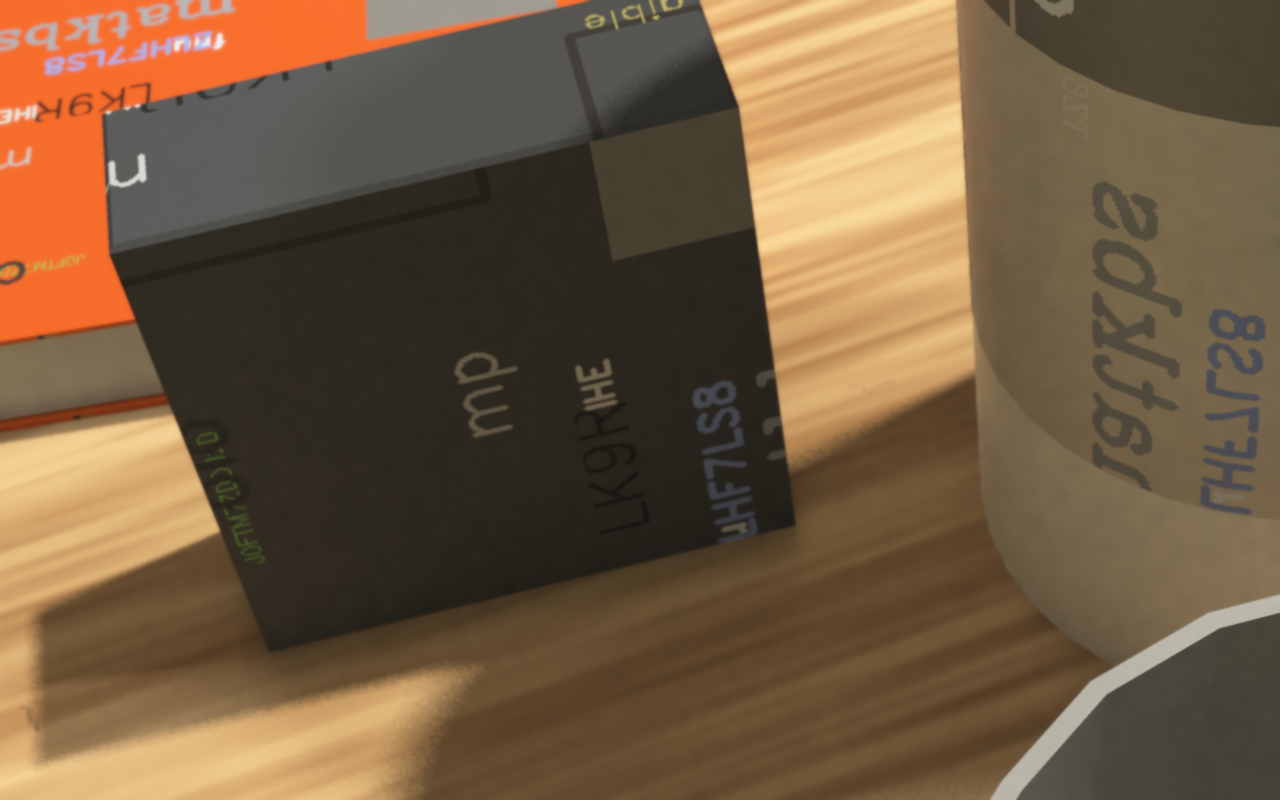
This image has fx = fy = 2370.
<question>Checking: how far is the box at (458, 312) from my camera right now?
[1] 15.7 cm
[2] 63.9 cm
[3] 31.7 cm
[4] 7.8 cm</question>
<answer>3</answer>
<question>Am I right that pixel (505, 390) is closer to the camera than pixel (1133, 283), or not?
[1] No
[2] Yes</question>
<answer>1</answer>
<question>depth from camera for pixel (413, 213)
[1] 30.4 cm
[2] 48.0 cm</question>
<answer>1</answer>
<question>Which one is deeper in the image, pixel (327, 72) or pixel (436, 27)?
[1] pixel (436, 27)
[2] pixel (327, 72)</question>
<answer>1</answer>
<question>I want to know how far the box at (458, 312) is from pixel (505, 390).</question>
<answer>1.7 cm</answer>
